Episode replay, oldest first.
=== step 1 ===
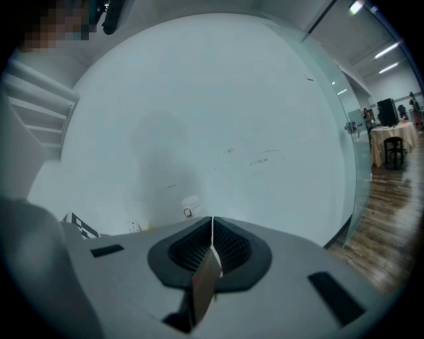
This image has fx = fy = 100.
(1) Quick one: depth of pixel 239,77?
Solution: ~14.3 inches
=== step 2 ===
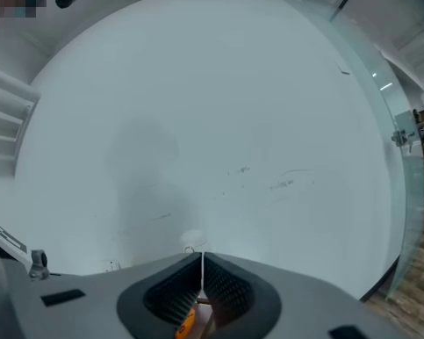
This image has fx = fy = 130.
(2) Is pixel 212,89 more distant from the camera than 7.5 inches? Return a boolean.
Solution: true
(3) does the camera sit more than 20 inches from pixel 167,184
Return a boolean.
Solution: false
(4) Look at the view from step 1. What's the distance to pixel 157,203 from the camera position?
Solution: ~15.0 inches
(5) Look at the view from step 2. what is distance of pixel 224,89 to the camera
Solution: ~16.2 inches
